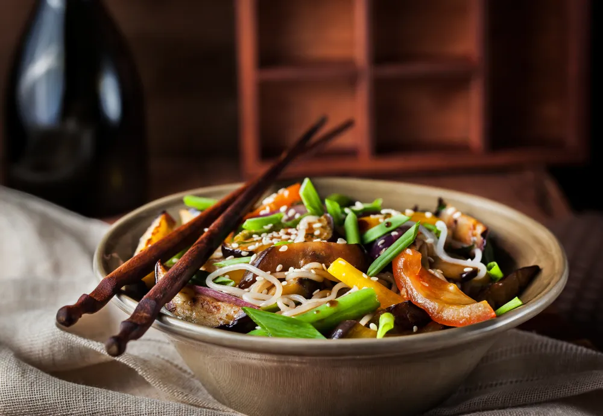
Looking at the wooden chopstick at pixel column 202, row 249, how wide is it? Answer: ~0.007 m
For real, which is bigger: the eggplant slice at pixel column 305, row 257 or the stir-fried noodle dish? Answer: the stir-fried noodle dish
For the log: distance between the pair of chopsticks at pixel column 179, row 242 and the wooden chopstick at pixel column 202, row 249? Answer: ~0.022 m
